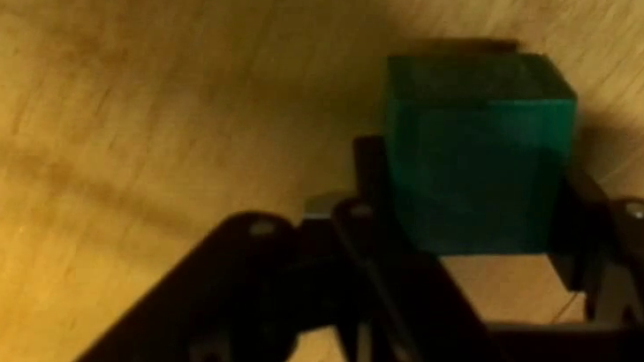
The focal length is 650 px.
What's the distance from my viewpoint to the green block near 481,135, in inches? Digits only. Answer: 5.2
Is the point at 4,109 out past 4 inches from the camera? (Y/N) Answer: Y.
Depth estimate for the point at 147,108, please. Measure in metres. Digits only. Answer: 0.149
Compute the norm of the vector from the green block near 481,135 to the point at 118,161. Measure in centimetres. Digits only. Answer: 8.4
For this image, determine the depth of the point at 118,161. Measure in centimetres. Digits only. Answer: 15.5
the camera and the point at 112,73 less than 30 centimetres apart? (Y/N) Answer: Y.
